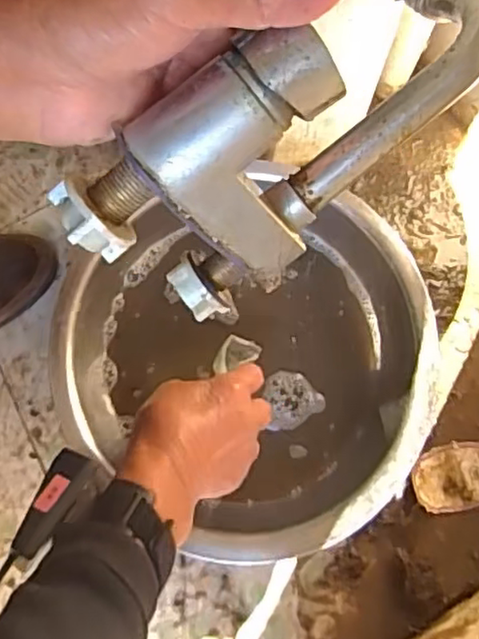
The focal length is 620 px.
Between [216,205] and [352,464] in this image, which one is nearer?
[216,205]

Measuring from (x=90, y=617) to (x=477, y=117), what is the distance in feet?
2.05

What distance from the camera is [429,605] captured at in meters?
0.65

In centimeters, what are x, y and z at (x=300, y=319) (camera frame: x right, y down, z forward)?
(6.3, -1.0, 66.5)

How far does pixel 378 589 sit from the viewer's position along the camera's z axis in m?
0.65

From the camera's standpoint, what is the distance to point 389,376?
647mm

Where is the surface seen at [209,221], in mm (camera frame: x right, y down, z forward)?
(-13, -44, 258)

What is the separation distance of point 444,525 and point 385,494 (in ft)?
0.45

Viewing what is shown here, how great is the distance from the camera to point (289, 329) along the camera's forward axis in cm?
66.3

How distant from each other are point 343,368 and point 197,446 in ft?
0.72

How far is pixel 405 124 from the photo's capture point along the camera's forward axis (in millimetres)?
300

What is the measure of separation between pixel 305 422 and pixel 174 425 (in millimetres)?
194

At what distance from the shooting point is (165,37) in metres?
0.20

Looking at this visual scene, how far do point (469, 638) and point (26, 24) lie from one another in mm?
592

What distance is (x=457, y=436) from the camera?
26.58 inches

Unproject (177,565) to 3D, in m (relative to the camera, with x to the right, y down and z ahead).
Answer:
(-0.060, 0.219, 0.665)

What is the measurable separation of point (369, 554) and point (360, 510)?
0.387 feet

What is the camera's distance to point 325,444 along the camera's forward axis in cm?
64.2

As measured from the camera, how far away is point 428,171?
72.5cm
